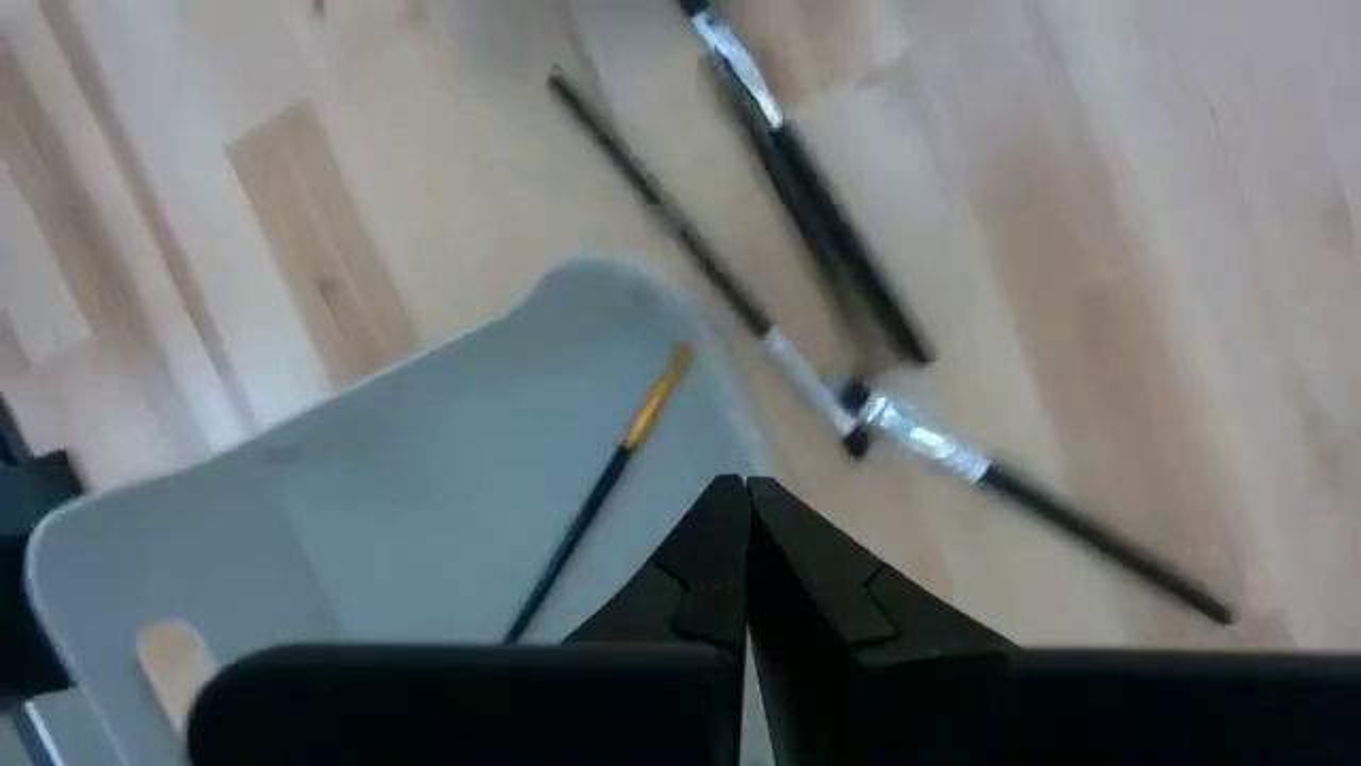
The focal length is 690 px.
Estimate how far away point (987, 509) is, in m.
0.215
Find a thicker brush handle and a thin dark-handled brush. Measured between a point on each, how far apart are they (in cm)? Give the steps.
Thicker brush handle: pixel (1004, 479), depth ≈ 20.8 cm
Thin dark-handled brush: pixel (664, 386), depth ≈ 22.6 cm
Gap in the image plane ≈ 10.7 cm
Depth gap = 22.6 − 20.8 = 1.8 cm
Straight-line distance = √(gap in the image plane² + depth gap²) = √(10.7² + 1.8²) = 10.9 cm
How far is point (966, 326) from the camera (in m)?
0.208
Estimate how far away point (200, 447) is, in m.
0.264
